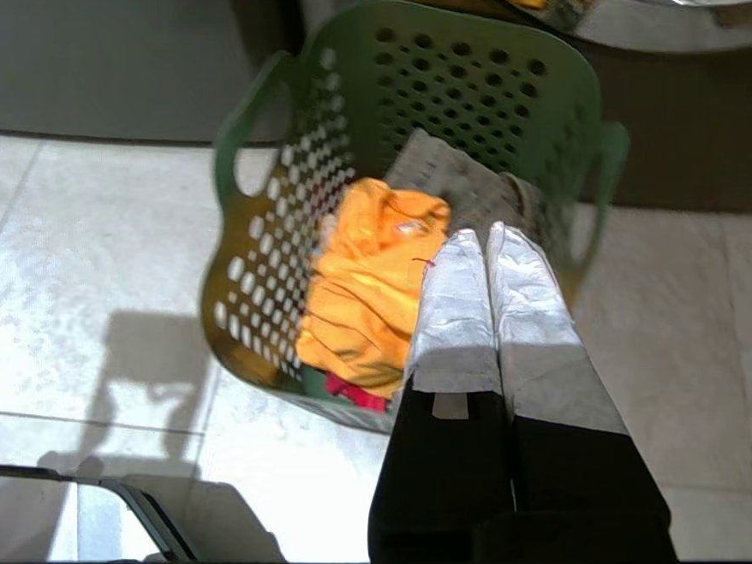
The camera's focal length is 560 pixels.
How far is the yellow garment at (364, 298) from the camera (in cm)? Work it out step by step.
True span ≈ 20.6 cm
Edge pixels: (341, 377), (398, 190)
Span in the image = sqrt((398 - 341)^2 + (377 - 190)^2) = 195 px
Distance = focal length * true span / span in the image = 560 * 20.6 / 195 = 59.2 cm
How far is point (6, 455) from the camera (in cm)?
61.7
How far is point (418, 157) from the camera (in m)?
0.623
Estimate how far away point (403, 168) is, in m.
0.614
